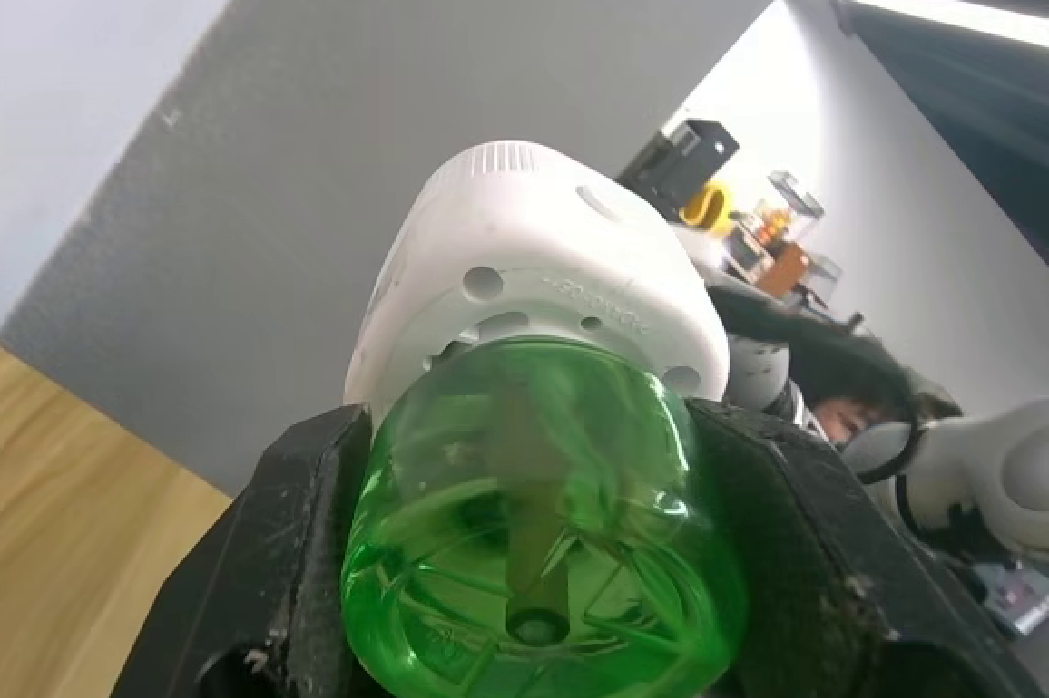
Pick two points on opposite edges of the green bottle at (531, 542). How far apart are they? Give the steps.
Physical span ≈ 4.3 cm
Endpoints: (344, 592), (716, 493)
Span in the image = √((716 - 344)² + (592 - 493)²) = 385 px
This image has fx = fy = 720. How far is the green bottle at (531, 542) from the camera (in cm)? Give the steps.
Distance = focal length × physical span / span in the image = 720 × 4.3 / 385 = 8.0 cm
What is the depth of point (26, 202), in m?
0.514
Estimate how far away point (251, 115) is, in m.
0.631
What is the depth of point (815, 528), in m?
0.065
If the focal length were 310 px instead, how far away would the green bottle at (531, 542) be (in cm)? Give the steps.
Distance = focal length × physical span / span in the image = 310 × 4.3 / 385 = 3.5 cm
